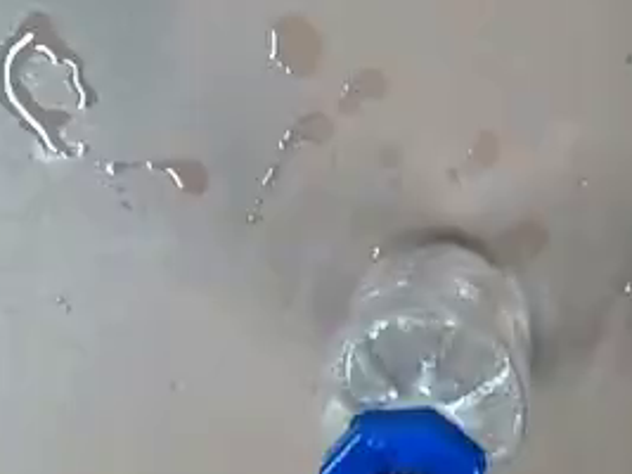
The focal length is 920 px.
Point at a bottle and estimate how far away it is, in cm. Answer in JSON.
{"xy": [427, 375], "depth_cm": 22.4}
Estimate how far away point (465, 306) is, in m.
0.247
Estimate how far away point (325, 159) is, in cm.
28.2
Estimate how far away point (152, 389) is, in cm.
31.0
